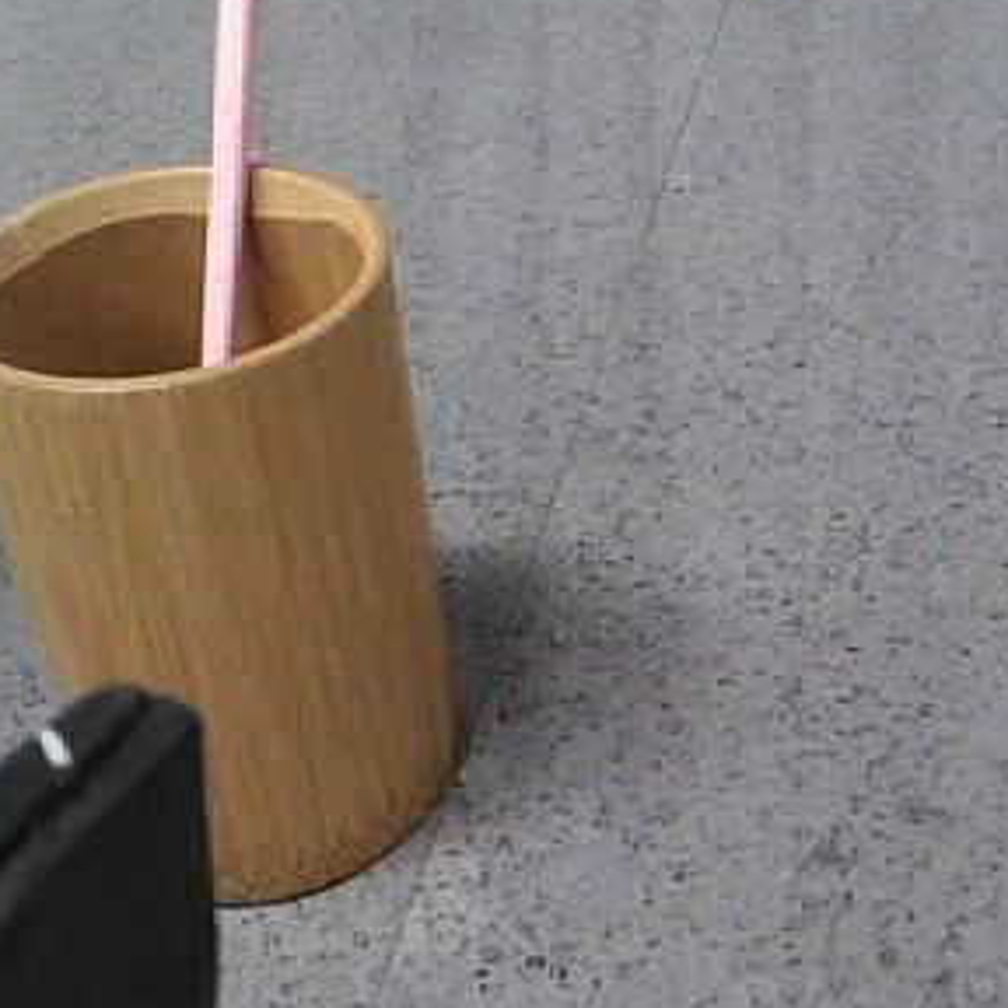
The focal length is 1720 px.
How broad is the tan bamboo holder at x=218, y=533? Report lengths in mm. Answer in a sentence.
The tan bamboo holder at x=218, y=533 measures 76 mm across.

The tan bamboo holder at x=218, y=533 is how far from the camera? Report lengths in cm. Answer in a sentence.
The tan bamboo holder at x=218, y=533 appears at a camera distance of 30.5 cm.

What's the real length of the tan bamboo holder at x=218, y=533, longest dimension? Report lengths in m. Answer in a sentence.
End to end, the tan bamboo holder at x=218, y=533 spans about 0.150 m.

